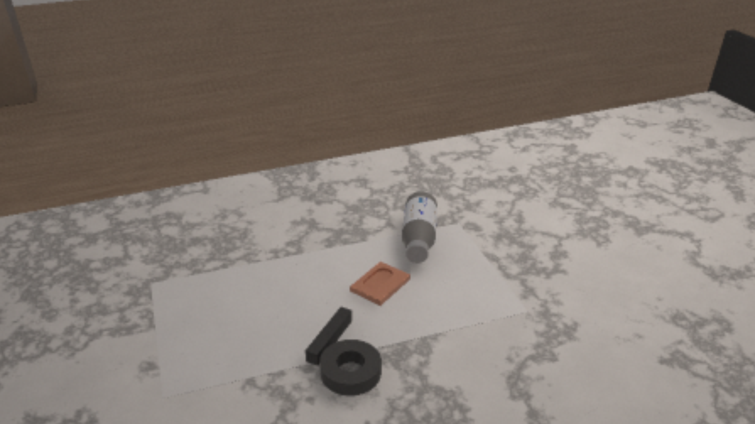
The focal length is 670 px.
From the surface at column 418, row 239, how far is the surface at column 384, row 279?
0.073 meters

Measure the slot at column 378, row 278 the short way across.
0.025 meters

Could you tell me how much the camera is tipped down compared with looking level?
33°

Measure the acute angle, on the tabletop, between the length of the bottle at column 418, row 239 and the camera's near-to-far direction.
6°

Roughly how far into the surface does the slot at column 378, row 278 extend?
0.005 meters

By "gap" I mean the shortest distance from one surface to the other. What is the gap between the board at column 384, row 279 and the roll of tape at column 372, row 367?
0.086 meters

